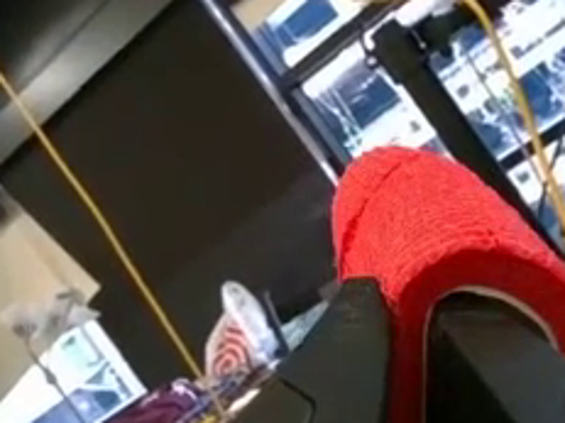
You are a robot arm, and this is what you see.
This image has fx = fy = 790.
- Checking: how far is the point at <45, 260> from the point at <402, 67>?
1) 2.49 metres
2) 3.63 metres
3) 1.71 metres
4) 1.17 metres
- 2
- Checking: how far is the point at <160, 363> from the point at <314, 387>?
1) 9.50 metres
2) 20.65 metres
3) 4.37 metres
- 3
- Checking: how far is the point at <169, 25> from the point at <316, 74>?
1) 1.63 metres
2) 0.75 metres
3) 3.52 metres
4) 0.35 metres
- 2
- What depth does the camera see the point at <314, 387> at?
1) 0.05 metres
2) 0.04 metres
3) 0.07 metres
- 3
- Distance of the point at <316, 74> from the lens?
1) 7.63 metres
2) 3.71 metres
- 2
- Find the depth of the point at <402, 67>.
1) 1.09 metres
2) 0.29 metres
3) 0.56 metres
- 1
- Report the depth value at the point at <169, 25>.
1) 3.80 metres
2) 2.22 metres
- 1
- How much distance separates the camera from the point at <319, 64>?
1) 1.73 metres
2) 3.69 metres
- 2
